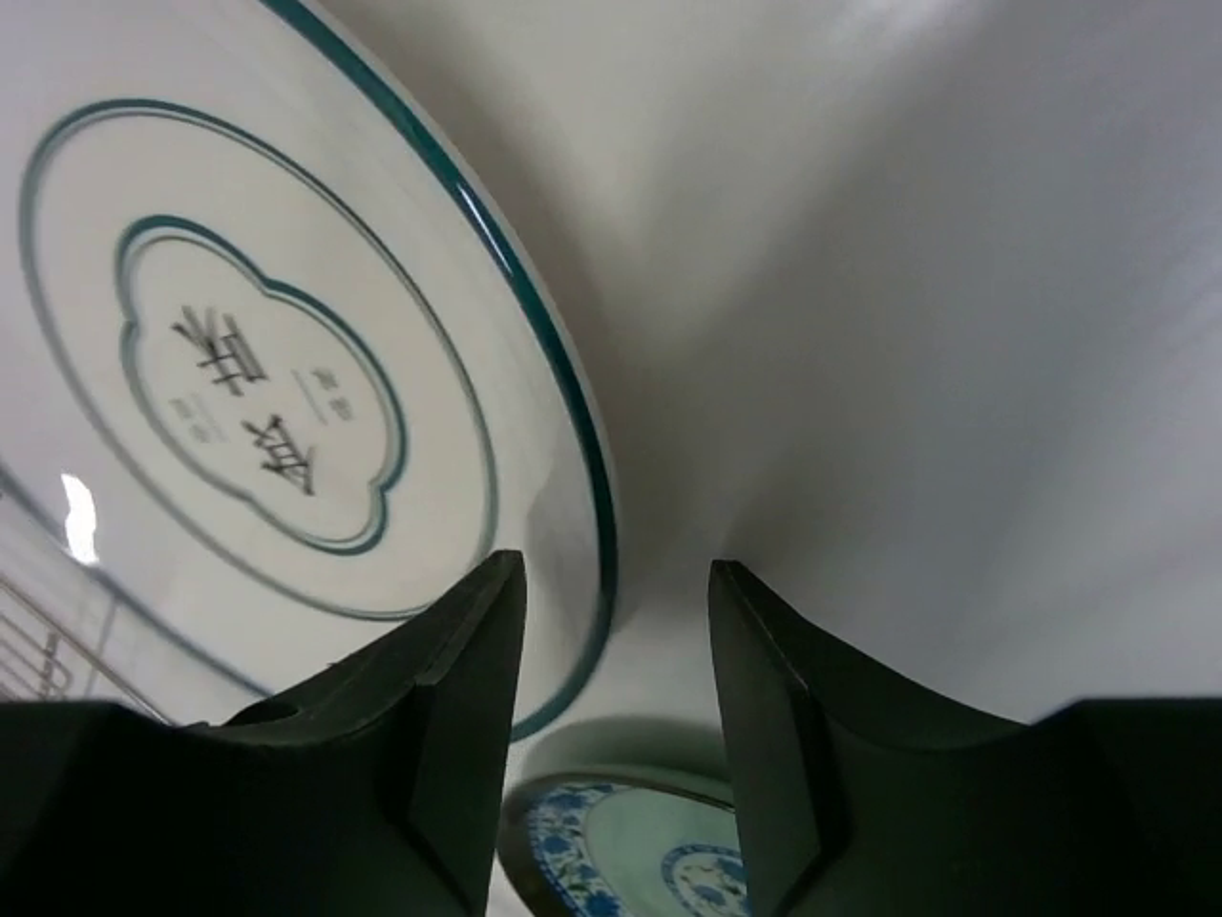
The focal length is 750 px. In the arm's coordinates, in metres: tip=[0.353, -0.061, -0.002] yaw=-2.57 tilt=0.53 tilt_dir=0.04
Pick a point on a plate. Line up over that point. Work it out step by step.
Plate: pixel (287, 344)
Spot straight below the gripper: (633, 546)
Gap right in the picture ≈ -0.083 m
Gap up in the picture ≈ 0.031 m
Picture right, in the arm's axes = (cos(yaw), sin(yaw)) = (cos(-2.57), sin(-2.57)) = (-0.841, -0.541)
Picture up, in the arm's axes = (-sin(yaw), cos(yaw)) = (0.541, -0.841)
Move = gap right × picture right + gap up × picture up = -0.083 × (-0.841, -0.541) + 0.031 × (0.541, -0.841) = (0.087, 0.019) m
New position = tip + move = (0.353, -0.061) + (0.087, 0.019) = (0.440, -0.042) m
Distance to move = √(0.087² + 0.019²) = 0.089 m
Already lined up (within 0.02 m)? 0.089 ≥ 0.02, so no
